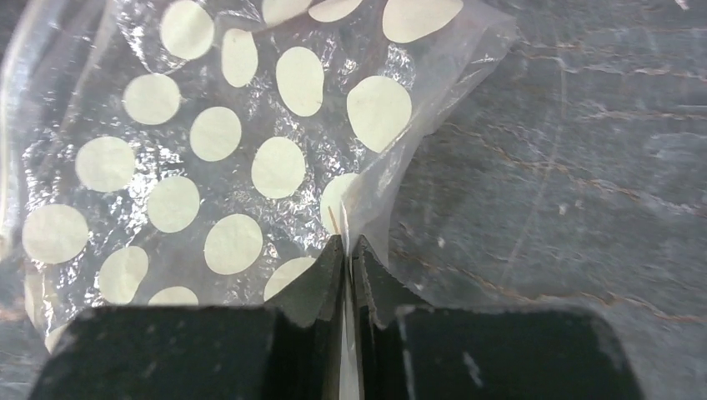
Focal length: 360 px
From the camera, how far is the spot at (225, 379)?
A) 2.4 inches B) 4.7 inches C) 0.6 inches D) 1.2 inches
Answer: D) 1.2 inches
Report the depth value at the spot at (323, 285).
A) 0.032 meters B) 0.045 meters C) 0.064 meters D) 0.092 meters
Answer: D) 0.092 meters
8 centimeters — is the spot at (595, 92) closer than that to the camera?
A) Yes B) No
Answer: B) No
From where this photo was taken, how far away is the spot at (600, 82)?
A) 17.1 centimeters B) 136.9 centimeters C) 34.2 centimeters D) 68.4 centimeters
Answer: A) 17.1 centimeters
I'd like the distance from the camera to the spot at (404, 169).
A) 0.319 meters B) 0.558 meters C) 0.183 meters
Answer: C) 0.183 meters
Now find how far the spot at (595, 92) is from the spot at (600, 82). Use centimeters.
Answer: 0.5 centimeters
